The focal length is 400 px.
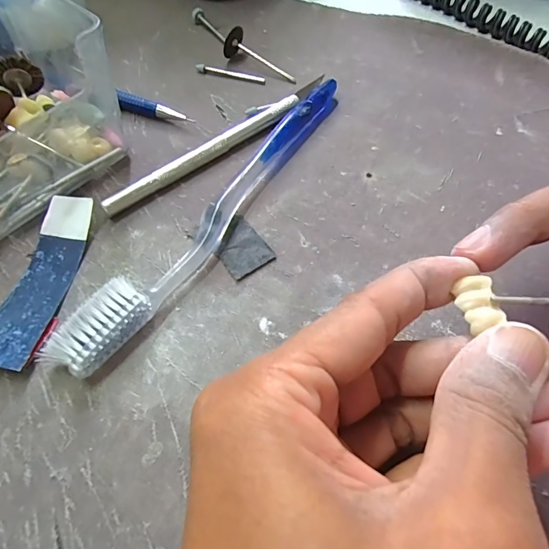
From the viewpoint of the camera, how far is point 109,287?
14.9cm

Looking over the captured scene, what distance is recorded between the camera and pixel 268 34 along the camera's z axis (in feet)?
0.850

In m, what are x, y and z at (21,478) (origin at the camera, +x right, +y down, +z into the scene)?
(-0.080, 0.064, 0.126)

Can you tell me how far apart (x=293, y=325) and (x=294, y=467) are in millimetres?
82

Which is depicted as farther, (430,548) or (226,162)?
(226,162)

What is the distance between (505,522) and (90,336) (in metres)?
0.128

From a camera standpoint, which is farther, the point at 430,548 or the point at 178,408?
the point at 178,408

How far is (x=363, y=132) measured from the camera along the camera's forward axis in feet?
0.683

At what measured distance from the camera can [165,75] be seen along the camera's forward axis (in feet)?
0.769

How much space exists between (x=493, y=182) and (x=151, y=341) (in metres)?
0.171

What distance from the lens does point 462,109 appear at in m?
0.219

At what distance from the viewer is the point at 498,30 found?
256mm

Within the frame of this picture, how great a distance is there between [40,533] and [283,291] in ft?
0.359

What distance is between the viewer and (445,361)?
0.366 feet

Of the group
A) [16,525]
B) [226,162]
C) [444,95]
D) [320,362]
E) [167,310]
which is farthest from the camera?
[444,95]

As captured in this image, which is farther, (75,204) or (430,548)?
(75,204)

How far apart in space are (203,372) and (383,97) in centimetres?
17.9

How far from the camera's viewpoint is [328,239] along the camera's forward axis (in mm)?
174

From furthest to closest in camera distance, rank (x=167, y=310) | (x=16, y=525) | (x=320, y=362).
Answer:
(x=167, y=310), (x=16, y=525), (x=320, y=362)

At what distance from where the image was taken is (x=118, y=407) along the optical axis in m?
0.137

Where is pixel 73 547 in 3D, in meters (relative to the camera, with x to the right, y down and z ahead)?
(-0.058, 0.079, 0.116)

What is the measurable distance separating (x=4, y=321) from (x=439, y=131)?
21.7 centimetres

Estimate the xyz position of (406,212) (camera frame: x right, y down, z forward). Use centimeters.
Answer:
(6.0, -2.8, 18.1)
